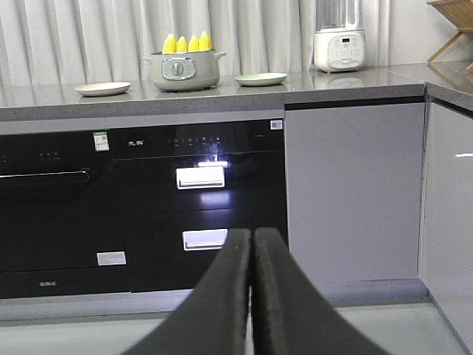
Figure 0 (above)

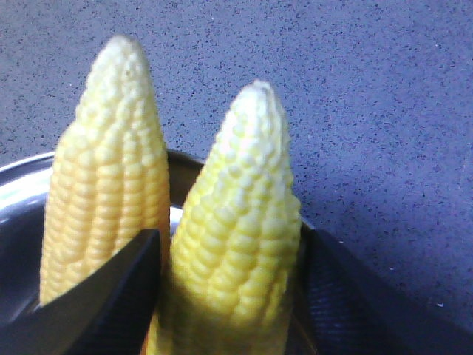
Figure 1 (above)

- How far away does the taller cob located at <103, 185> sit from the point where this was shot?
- 0.11m
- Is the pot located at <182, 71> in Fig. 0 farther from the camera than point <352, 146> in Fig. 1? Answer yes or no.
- yes
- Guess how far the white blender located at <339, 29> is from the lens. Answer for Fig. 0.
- 1.77m
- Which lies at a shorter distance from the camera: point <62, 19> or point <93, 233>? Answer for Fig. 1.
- point <93, 233>
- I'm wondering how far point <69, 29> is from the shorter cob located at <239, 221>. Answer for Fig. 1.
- 0.39m
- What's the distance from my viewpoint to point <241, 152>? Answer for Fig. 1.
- 0.10m
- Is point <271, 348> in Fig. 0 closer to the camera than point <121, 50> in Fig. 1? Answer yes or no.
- yes
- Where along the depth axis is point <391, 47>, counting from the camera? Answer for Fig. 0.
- 1.95m
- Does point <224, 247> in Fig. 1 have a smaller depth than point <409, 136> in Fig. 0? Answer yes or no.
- yes
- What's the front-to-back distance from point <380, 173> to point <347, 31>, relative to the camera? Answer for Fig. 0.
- 0.25m
